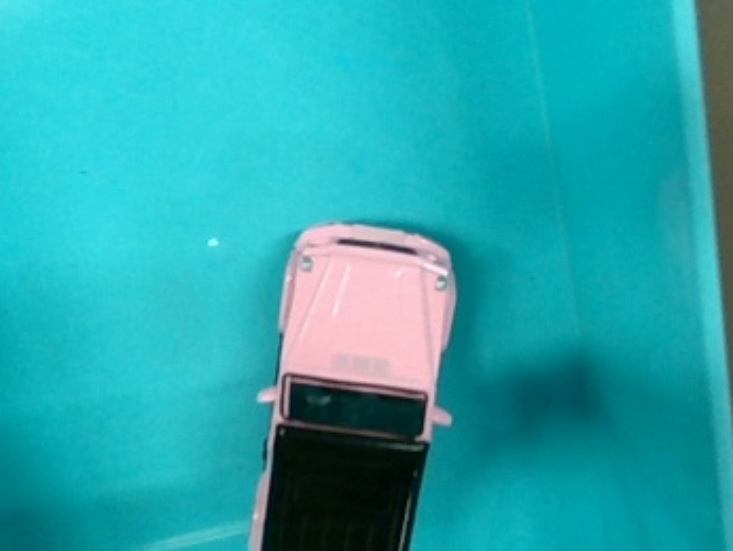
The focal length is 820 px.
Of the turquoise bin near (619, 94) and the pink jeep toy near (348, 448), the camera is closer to the turquoise bin.
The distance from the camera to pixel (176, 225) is 26 centimetres.
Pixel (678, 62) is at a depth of 15 centimetres.
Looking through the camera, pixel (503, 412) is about 28 centimetres away.
